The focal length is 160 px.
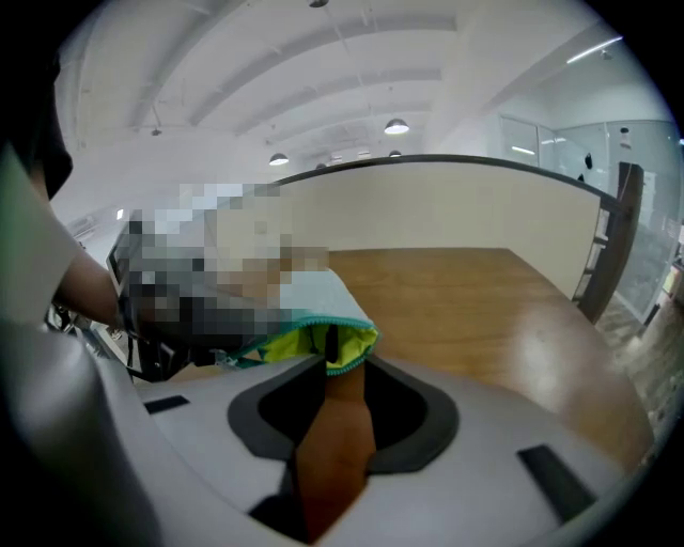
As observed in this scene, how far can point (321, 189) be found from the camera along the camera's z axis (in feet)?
1.553

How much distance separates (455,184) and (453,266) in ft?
0.792

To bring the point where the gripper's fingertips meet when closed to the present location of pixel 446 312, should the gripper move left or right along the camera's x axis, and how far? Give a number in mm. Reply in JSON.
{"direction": "right", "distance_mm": 169}

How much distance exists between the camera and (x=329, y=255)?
1.714 ft

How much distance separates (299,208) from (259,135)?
527.3cm

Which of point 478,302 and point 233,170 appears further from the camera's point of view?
point 233,170

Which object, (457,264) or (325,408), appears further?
(457,264)

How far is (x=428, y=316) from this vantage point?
0.743 feet

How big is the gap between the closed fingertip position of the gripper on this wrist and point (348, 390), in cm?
8.6

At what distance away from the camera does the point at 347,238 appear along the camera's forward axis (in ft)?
1.731

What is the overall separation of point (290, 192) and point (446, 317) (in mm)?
559

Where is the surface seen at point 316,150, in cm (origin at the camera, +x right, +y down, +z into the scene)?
(-80.1, -366.3, 406.1)

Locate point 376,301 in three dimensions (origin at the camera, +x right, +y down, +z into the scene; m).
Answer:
(0.059, 0.051, 0.281)

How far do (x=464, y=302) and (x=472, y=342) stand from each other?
86mm

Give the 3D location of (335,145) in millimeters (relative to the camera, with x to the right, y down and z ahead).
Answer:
(-257, -3719, 3966)

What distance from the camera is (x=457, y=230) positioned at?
0.420 m

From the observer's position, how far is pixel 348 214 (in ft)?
1.605

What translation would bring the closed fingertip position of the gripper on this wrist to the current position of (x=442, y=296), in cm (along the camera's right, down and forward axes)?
(18.5, -1.1, 15.5)

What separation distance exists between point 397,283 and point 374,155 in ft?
17.434

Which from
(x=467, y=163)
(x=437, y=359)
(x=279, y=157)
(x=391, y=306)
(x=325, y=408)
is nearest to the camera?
(x=325, y=408)

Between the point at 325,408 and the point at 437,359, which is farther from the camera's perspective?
the point at 437,359

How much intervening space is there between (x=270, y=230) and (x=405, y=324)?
57.7 cm

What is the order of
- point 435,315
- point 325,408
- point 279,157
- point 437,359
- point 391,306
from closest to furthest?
1. point 325,408
2. point 437,359
3. point 435,315
4. point 391,306
5. point 279,157

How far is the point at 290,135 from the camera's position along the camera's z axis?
3574 mm

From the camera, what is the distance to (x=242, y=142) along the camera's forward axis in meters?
3.430

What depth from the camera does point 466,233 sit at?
1.363 ft

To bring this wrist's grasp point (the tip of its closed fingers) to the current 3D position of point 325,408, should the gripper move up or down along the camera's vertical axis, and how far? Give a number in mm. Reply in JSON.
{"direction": "down", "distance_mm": 85}
